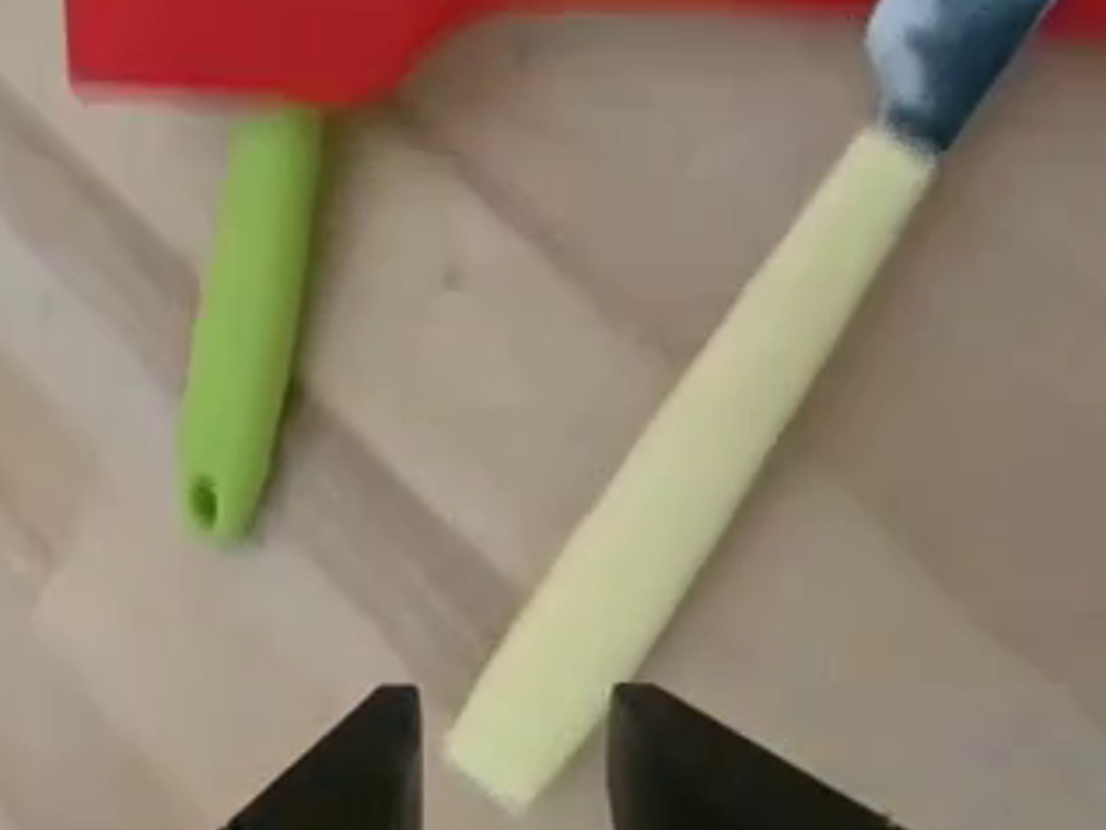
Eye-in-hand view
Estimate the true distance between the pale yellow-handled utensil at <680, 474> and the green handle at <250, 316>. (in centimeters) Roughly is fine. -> About 8cm apart.
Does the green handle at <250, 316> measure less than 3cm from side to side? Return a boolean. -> True
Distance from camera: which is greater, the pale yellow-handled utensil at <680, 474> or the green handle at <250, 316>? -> The green handle sits farther back.
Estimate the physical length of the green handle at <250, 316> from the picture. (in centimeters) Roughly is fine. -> 8cm.
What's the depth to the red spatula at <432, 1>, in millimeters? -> The red spatula at <432, 1> sits about 153mm away.
